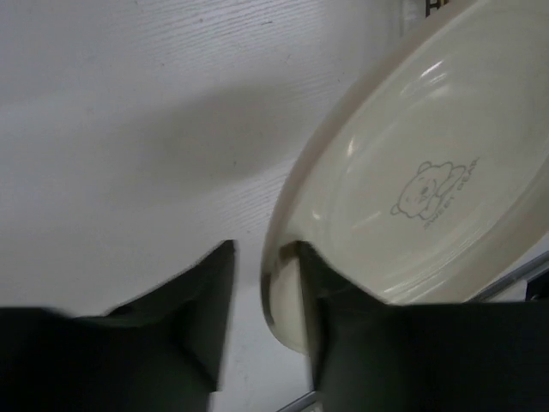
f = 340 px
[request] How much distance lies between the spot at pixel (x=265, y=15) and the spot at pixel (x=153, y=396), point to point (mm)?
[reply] 269 millimeters
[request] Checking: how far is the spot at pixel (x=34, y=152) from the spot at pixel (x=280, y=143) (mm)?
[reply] 185 millimeters
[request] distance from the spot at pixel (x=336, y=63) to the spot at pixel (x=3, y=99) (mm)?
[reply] 249 millimeters
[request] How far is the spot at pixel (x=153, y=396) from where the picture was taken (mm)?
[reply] 65 millimeters
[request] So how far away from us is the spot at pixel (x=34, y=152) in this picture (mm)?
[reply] 229 millimeters
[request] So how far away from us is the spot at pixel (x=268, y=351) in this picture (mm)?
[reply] 382 millimeters
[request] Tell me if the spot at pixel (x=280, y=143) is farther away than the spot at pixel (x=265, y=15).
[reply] yes
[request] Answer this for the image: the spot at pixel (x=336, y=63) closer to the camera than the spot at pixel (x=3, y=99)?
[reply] no
